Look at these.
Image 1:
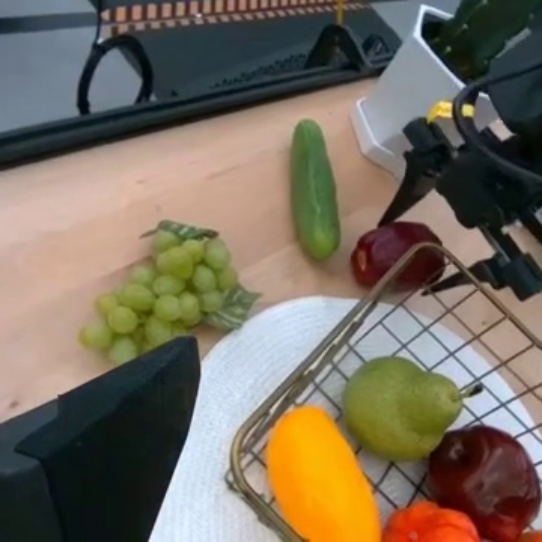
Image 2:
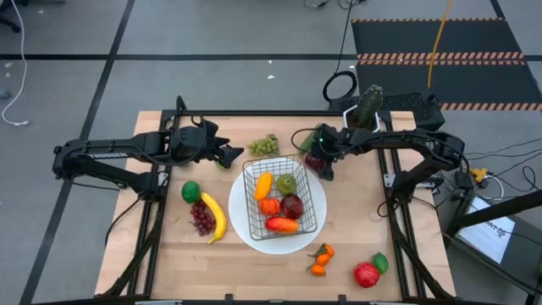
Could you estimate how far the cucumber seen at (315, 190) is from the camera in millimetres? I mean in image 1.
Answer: 460
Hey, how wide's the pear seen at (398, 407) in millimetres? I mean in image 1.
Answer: 77
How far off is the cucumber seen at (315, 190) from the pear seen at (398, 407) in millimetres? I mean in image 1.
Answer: 217
